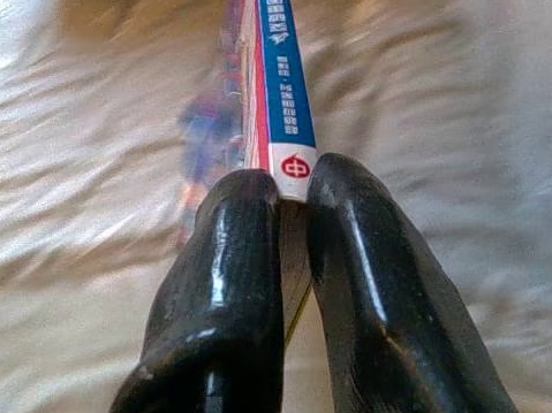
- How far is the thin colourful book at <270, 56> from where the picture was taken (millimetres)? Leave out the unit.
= 117
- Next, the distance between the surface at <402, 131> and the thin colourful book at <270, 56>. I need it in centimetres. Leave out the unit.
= 27.4
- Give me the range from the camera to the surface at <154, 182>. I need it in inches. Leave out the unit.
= 16.7
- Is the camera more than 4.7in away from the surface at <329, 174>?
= No.
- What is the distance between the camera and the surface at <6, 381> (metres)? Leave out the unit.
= 0.365
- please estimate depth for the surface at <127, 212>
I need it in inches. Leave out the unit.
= 16.3
